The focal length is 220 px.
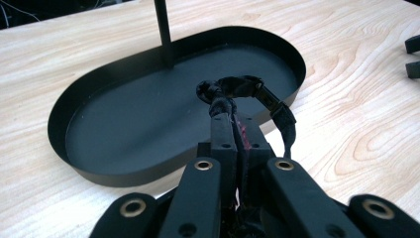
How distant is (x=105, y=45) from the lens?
33.5 cm

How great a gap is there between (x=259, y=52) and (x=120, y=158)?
24.0cm

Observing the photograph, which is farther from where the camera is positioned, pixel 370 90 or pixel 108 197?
pixel 370 90

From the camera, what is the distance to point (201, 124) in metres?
0.24

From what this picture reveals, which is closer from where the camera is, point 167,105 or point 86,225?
point 86,225

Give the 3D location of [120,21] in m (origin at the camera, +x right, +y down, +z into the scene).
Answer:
(-0.159, -0.174, 0.379)

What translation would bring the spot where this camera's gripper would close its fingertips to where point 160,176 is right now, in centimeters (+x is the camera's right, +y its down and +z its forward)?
(-5.6, 4.7, 8.8)

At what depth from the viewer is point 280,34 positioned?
35.9 cm

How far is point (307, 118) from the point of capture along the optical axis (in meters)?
0.25

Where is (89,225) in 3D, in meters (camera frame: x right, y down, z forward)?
(-0.101, 0.089, 0.179)

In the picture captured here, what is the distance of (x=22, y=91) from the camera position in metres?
0.27

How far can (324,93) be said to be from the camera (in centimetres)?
27.5

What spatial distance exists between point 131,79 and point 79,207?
0.533 ft

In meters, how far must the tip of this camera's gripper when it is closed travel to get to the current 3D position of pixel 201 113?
0.14

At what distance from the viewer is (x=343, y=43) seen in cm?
34.5

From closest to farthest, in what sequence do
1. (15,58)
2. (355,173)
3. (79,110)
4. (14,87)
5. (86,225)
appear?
(86,225)
(355,173)
(79,110)
(14,87)
(15,58)

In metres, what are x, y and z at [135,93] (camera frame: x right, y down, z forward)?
(-0.093, -0.032, 0.268)

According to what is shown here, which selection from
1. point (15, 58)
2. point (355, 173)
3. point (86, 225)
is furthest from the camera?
point (15, 58)

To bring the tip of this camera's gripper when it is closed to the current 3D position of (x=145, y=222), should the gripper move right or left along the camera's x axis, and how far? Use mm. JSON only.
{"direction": "left", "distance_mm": 26}

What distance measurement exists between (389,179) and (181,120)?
21.5 cm

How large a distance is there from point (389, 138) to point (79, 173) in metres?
0.32

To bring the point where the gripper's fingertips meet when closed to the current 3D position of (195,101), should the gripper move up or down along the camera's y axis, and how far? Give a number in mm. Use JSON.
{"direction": "up", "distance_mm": 29}

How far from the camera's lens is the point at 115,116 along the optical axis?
0.807ft

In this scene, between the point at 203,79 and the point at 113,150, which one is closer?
the point at 113,150

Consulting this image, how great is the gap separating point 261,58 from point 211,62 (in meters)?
0.07

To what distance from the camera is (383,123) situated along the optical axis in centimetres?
24.6

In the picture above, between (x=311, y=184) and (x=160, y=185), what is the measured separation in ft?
0.54
